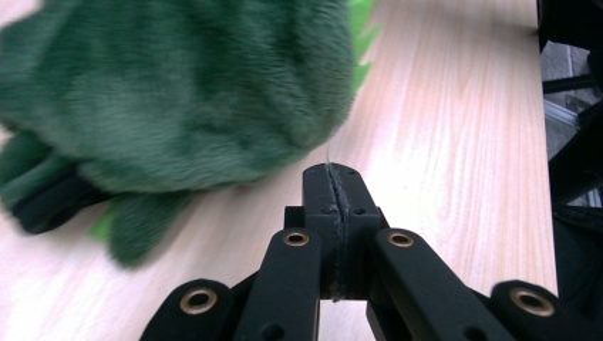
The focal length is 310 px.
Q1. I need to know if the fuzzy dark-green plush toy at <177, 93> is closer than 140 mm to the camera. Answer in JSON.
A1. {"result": true}

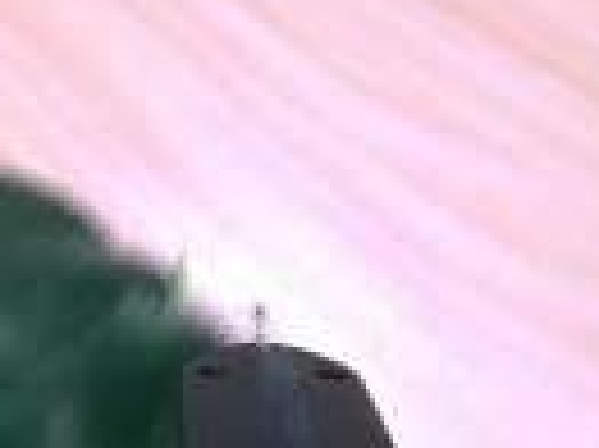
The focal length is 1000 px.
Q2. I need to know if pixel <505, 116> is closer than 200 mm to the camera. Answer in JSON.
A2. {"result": false}

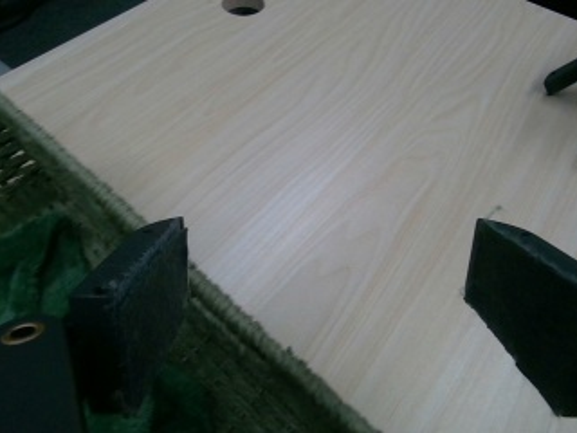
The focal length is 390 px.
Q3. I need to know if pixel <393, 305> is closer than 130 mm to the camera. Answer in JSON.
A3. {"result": false}

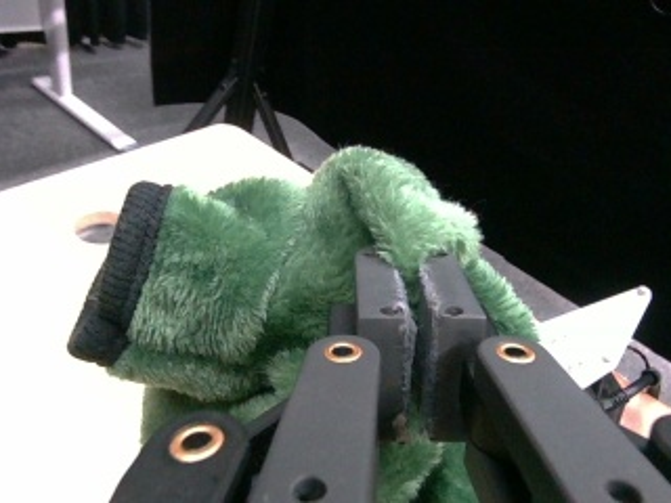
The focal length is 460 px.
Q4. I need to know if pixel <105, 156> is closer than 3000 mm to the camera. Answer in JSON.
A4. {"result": true}

